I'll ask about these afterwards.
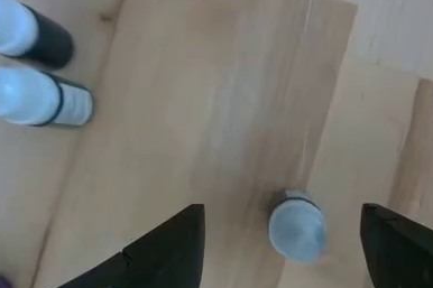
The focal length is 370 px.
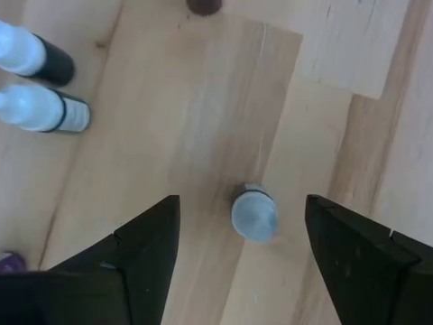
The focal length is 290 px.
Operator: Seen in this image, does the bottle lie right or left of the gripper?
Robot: left
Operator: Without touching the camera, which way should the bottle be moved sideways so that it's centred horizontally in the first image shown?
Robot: right
